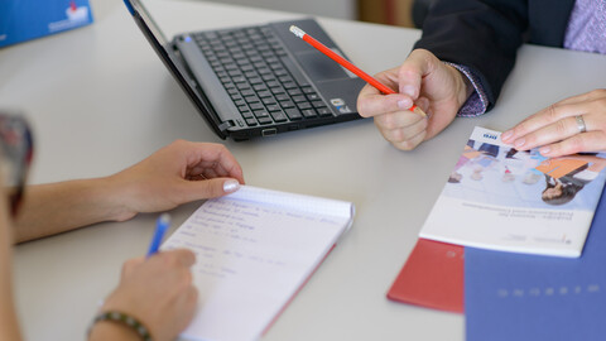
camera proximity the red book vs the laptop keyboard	the red book
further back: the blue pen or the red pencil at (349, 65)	the red pencil
